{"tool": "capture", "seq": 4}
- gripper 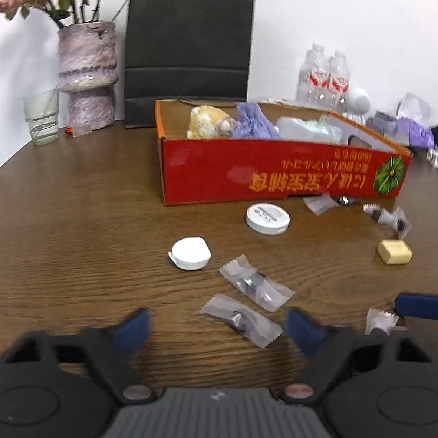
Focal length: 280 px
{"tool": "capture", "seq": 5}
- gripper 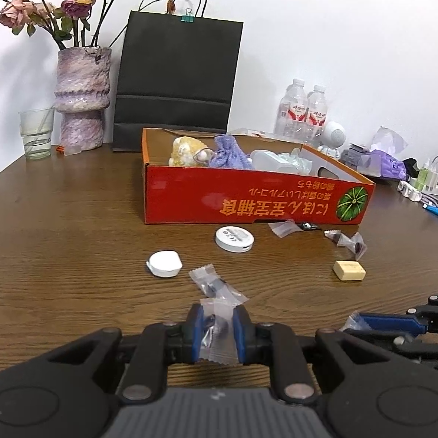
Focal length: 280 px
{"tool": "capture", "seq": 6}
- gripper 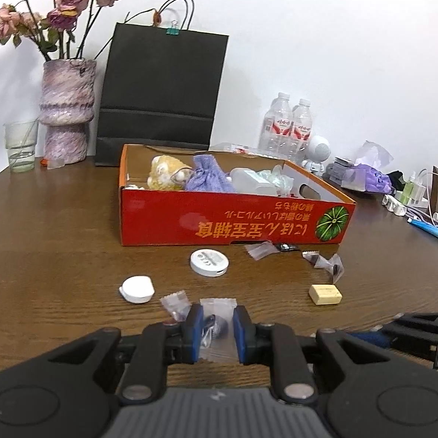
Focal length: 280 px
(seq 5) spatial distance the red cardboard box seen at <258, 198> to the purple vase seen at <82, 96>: 45 centimetres
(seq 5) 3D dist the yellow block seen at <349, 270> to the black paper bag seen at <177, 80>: 51 centimetres
